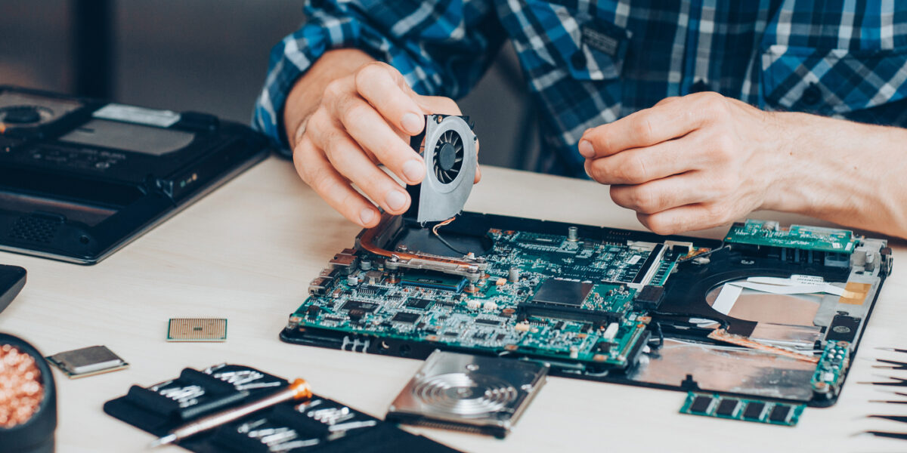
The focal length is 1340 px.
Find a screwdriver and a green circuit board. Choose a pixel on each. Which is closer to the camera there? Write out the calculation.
Screwdriver: at (235, 413), depth ≈ 72.2 cm
Green circuit board: at (503, 297), depth ≈ 83.5 cm
Compare the depths: 72.2 < 83.5
Closer: screwdriver
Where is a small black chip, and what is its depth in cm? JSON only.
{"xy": [562, 293], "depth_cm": 82.9}
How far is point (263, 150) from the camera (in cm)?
117.7
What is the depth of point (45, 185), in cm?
103.1
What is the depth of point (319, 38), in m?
1.186
